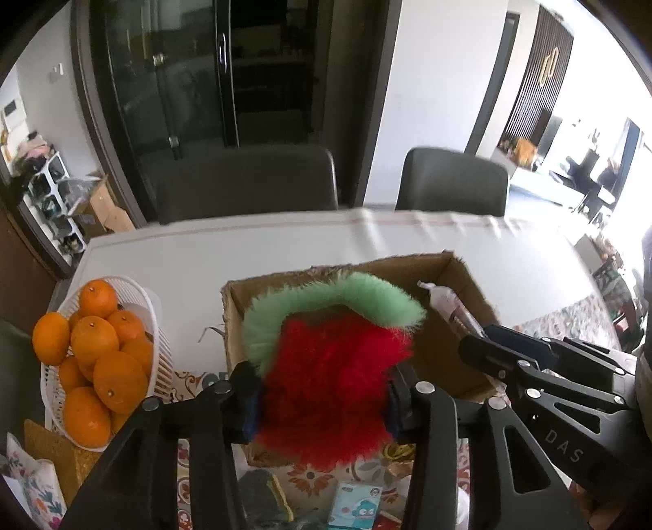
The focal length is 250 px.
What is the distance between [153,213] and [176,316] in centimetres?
149.4

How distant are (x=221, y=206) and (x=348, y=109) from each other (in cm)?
115.0

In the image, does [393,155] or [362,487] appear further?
[393,155]

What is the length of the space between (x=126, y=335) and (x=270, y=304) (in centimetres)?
29.4

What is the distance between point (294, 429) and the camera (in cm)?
7.0

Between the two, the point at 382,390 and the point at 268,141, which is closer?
the point at 382,390

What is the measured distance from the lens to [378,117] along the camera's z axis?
3.404 ft

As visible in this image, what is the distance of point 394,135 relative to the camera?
1.133 metres

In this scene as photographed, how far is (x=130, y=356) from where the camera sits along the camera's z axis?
0.202 meters

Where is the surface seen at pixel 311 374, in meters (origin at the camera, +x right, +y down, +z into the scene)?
(-0.004, 0.030, 0.073)

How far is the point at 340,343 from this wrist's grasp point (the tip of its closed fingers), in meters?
0.054

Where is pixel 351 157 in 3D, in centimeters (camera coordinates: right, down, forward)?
(17.9, -74.7, 143.0)

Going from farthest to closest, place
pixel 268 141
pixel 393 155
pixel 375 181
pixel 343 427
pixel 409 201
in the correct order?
1. pixel 268 141
2. pixel 375 181
3. pixel 393 155
4. pixel 409 201
5. pixel 343 427

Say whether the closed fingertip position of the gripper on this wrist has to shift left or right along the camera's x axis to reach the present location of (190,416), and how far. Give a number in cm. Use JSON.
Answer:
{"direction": "left", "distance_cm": 4.2}

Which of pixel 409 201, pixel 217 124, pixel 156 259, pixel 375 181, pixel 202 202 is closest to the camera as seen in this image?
pixel 156 259

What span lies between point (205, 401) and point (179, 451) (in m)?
0.284

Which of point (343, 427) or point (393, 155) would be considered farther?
point (393, 155)

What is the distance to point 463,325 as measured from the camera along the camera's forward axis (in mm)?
137

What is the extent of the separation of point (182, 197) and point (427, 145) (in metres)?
1.307

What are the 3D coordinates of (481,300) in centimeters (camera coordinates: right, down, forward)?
(15.6, 2.2, 21.2)

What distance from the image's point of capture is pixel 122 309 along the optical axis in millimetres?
299

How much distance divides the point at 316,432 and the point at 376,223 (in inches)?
17.69

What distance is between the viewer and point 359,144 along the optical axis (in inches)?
49.59

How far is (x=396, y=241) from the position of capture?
45.4cm

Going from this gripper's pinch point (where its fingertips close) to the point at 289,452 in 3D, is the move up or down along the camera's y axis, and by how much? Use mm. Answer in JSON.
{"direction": "down", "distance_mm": 25}

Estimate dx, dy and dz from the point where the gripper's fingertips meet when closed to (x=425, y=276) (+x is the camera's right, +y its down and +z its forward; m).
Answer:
(0.112, -0.036, 0.126)

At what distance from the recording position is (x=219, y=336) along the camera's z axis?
1.063 feet
